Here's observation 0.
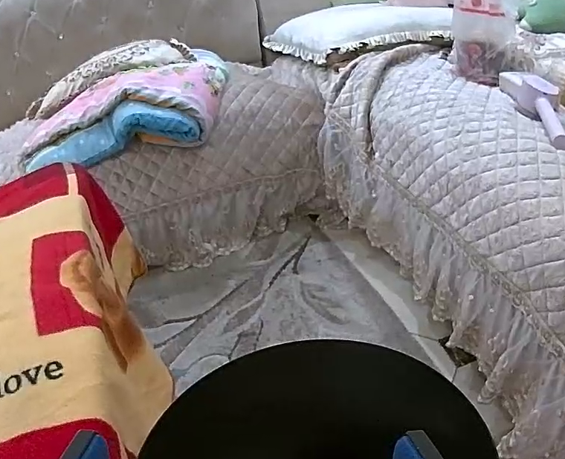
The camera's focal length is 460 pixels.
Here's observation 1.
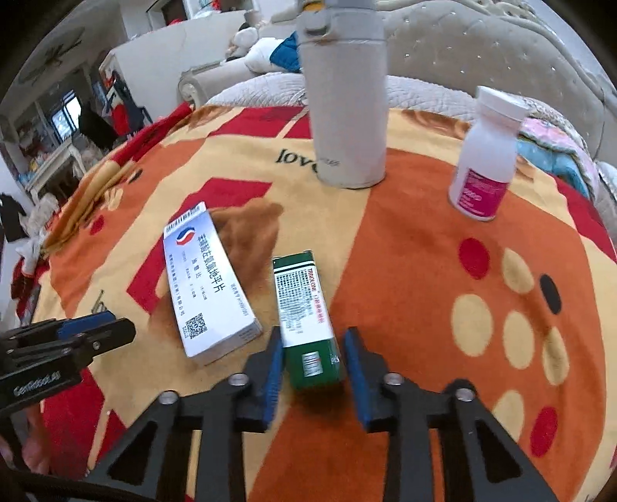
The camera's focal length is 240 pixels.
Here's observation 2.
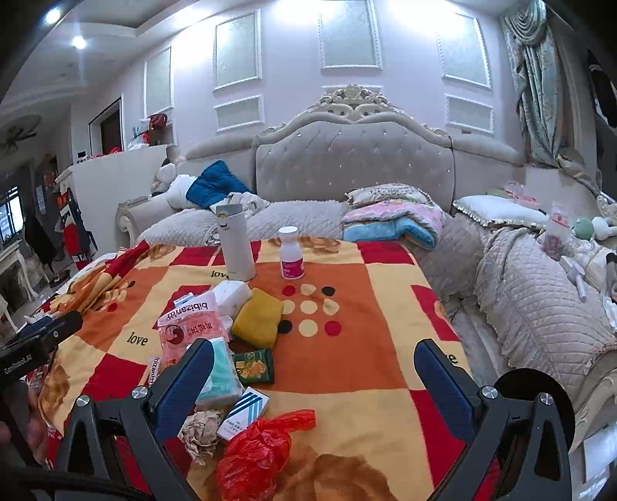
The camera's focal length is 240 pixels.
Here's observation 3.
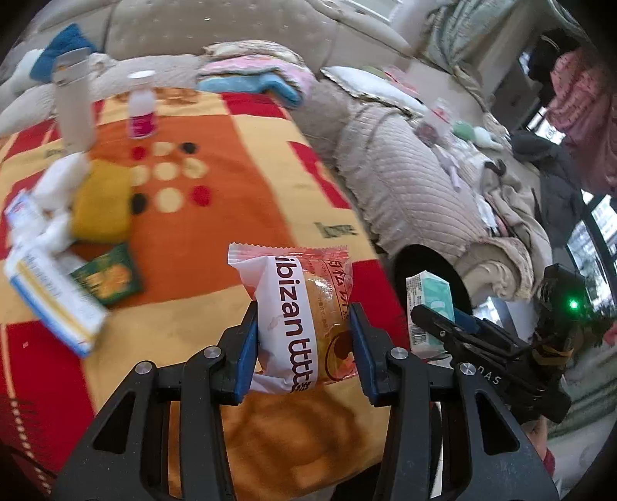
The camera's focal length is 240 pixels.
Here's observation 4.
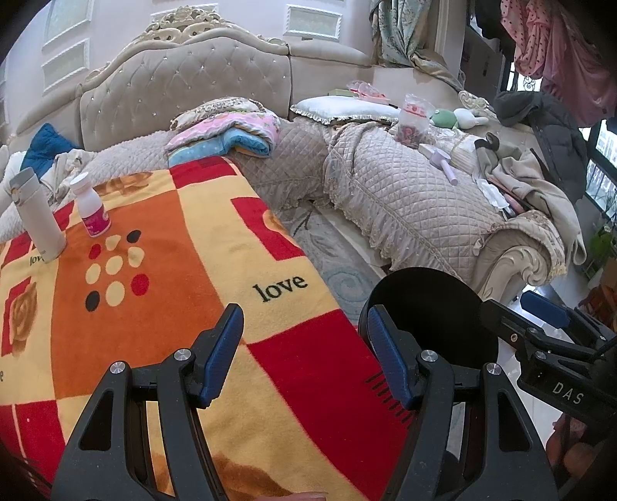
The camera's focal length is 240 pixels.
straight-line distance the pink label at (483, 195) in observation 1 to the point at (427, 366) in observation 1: 134 millimeters
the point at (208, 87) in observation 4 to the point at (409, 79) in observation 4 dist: 1356 millimeters
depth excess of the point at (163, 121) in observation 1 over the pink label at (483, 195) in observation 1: 229 millimeters
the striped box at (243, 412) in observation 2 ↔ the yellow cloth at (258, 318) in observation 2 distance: 150 millimeters
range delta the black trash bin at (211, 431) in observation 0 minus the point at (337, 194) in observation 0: -890 millimeters
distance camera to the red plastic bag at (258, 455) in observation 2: 157 millimeters
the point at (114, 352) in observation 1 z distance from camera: 138 millimeters
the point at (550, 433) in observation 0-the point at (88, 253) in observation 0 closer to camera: The point at (88, 253) in observation 0
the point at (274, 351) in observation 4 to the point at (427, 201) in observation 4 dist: 705 millimeters
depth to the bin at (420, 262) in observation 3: 402 millimeters
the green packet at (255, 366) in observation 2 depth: 292 millimeters
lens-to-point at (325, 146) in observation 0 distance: 1149 millimeters
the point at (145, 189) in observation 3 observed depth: 232 millimeters
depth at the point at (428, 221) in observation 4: 688 millimeters
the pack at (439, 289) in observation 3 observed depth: 194 millimeters
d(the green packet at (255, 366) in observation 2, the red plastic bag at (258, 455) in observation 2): 142 millimeters
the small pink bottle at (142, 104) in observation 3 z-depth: 234 millimeters
